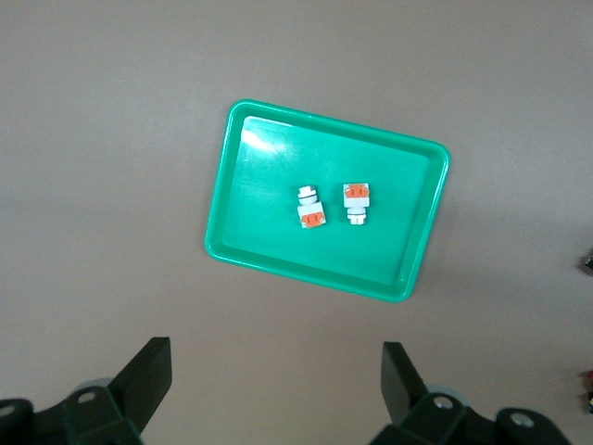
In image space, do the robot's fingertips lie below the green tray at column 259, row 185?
Yes.

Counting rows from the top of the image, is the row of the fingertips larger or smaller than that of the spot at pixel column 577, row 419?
Smaller.

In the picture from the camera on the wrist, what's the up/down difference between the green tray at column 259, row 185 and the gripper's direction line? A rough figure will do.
Up 9 centimeters.

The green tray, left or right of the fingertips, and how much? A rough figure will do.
Left 5 centimeters.

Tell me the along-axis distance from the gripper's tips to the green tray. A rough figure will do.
42 centimeters.

